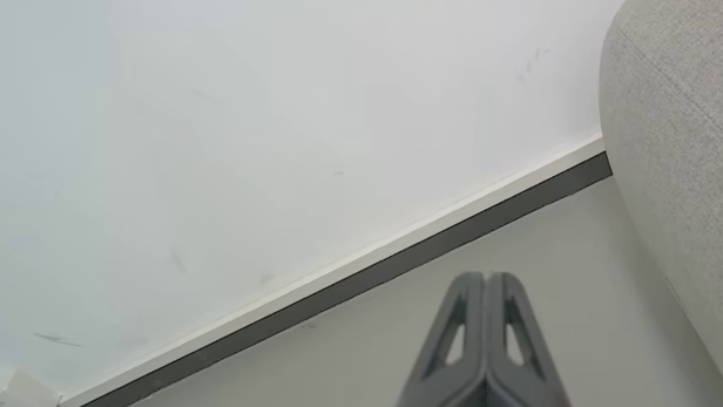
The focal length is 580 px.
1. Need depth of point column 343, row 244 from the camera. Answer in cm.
86.5
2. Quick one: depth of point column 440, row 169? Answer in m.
0.788
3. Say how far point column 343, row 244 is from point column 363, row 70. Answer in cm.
26.4
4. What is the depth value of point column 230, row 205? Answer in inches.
33.0
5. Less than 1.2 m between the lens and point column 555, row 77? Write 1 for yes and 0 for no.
1
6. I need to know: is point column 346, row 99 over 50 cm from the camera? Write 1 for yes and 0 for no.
1
